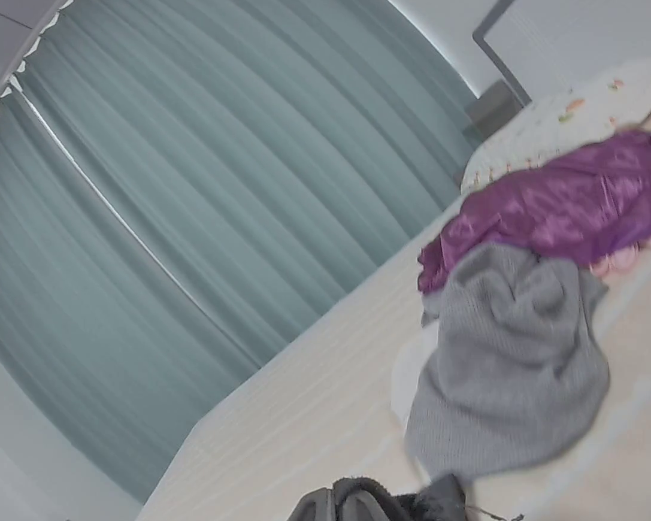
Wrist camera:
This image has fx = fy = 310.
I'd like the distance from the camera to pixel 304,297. 4.9 feet
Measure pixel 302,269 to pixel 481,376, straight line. 4.3 feet
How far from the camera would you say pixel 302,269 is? 4.8 feet
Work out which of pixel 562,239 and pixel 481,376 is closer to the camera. pixel 481,376
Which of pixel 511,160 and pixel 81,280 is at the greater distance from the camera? pixel 81,280
